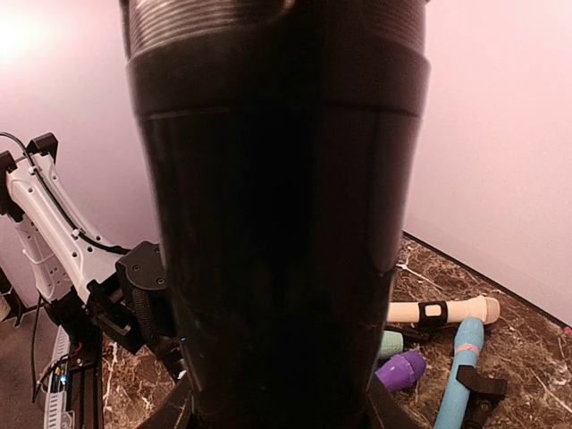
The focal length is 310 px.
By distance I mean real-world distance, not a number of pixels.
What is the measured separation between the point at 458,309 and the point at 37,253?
660mm

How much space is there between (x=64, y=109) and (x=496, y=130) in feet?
2.862

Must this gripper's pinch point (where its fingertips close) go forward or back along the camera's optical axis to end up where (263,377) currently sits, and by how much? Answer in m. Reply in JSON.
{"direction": "back", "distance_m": 0.039}

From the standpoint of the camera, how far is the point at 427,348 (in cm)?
39.8

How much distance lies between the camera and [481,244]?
0.509m

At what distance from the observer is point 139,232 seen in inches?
29.04

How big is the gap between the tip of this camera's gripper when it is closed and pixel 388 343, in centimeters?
35.6

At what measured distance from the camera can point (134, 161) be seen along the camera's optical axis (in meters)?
0.675

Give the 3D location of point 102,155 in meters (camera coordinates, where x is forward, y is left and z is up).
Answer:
(0.635, 0.415, 0.142)

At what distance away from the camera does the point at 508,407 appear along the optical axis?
26.6 cm

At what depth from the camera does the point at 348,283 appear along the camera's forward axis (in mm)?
52

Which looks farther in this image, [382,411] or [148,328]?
[148,328]

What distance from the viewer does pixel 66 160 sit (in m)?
0.599

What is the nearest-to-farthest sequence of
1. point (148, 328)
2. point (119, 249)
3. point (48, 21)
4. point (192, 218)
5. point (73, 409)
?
point (192, 218) < point (148, 328) < point (119, 249) < point (73, 409) < point (48, 21)

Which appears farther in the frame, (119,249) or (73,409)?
(73,409)

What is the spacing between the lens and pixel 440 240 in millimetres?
615

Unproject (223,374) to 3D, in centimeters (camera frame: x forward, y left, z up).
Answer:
(5.6, 1.1, -3.2)

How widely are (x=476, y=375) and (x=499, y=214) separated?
0.297 m

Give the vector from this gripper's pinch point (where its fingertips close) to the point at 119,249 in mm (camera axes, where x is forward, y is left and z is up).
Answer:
(196, 165, 16)

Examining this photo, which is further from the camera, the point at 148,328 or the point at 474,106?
the point at 474,106

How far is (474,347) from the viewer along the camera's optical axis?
33.2 centimetres

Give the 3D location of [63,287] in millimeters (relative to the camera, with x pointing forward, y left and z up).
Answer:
(442, 382, -128)

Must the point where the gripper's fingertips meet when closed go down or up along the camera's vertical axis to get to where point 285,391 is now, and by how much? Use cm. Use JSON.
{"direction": "up", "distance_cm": 1.6}

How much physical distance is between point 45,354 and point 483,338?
0.843 m

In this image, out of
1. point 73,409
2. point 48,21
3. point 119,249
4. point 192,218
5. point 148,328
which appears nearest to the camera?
point 192,218

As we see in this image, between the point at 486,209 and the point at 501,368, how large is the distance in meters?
0.285

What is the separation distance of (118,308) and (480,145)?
58.2 cm
